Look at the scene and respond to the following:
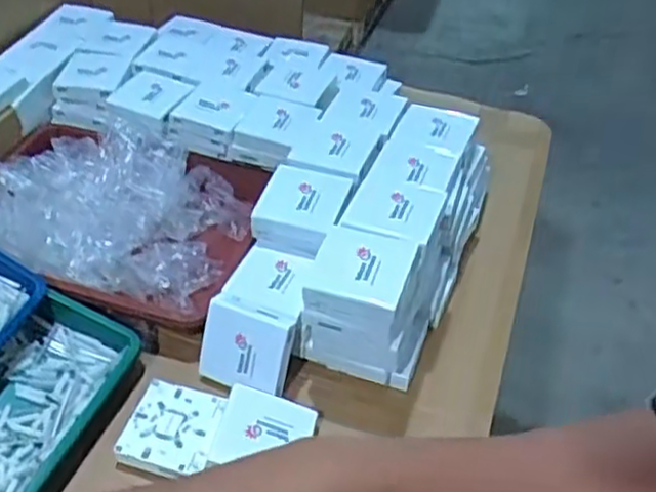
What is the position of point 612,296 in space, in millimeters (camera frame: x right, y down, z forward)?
(736, 132, 1951)

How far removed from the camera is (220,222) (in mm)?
894

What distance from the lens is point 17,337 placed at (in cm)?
71.9

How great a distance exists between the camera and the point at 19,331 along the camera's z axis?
72.6 centimetres

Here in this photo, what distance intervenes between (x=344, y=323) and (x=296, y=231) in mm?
116

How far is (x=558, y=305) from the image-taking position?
1871mm

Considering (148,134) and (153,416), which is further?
(148,134)

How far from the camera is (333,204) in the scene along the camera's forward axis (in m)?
0.736

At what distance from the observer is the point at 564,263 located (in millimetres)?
1844

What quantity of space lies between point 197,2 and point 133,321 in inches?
25.72

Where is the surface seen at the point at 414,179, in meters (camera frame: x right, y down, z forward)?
(0.092, -0.070, 0.789)

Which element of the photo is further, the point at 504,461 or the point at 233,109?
the point at 233,109

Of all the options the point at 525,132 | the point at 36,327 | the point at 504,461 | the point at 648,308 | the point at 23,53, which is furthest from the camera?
the point at 648,308

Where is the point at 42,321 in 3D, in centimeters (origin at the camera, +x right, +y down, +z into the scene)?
(-29.3, 7.7, 74.0)

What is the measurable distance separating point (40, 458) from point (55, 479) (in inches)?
0.92

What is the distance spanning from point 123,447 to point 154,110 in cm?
42.1

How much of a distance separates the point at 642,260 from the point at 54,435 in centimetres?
166.3

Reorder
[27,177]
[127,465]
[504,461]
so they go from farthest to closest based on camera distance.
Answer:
[27,177] → [127,465] → [504,461]

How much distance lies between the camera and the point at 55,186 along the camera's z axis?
833mm

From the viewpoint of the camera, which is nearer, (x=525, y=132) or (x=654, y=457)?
(x=654, y=457)

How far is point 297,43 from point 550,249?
104.8cm

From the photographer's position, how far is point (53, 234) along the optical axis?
79.7 cm

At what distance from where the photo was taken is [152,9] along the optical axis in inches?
49.04
